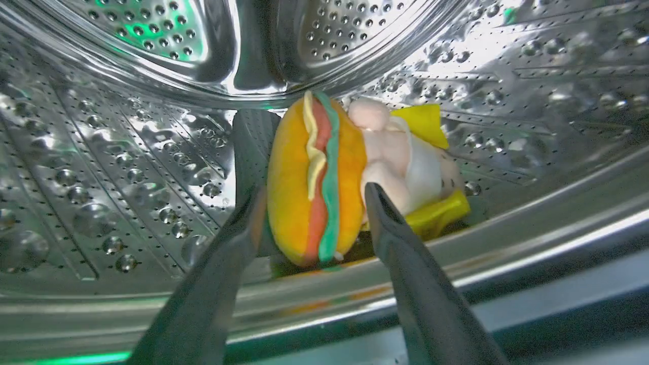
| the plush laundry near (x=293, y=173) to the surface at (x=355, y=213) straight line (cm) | 4 |
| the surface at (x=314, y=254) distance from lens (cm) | 12 |
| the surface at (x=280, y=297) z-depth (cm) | 11 |
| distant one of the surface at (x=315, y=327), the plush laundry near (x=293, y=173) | plush laundry near (x=293, y=173) |
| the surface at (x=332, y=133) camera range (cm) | 14 |
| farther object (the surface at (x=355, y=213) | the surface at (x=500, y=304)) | surface at (x=355, y=213) |
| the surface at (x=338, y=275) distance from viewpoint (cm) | 11 |
